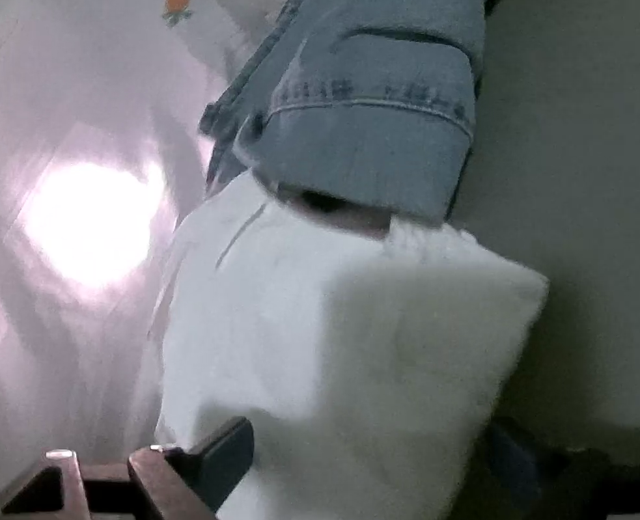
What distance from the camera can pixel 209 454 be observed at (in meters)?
0.11

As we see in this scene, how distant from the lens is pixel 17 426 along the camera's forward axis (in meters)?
0.49

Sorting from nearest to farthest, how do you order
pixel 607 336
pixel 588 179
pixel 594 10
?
pixel 607 336 → pixel 588 179 → pixel 594 10

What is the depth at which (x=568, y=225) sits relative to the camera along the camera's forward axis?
0.468 ft

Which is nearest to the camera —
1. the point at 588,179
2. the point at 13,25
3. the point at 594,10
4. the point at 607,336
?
the point at 607,336

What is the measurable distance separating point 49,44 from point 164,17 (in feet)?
0.46

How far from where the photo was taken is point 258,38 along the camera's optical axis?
509mm

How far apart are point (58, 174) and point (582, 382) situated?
1.790 feet

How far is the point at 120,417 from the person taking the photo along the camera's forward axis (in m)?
0.55

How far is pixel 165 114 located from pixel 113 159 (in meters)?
0.08

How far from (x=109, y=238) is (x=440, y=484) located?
1.655 ft

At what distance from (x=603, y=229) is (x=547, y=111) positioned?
65 millimetres

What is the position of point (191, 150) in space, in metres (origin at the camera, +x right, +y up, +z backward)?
(-0.152, 0.130, -0.544)

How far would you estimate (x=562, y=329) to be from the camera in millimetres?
129

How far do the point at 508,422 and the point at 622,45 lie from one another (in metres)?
0.14

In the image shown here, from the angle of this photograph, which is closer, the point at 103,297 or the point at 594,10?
the point at 594,10

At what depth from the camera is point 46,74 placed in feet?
1.51

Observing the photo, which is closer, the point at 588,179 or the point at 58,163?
the point at 588,179

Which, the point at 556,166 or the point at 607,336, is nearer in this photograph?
the point at 607,336

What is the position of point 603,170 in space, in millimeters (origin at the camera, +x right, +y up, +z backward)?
(91, 32, -137)

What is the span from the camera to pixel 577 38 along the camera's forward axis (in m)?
0.17

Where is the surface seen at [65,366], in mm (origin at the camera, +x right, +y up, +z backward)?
(-313, -120, -519)

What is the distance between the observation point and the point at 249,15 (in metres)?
0.50
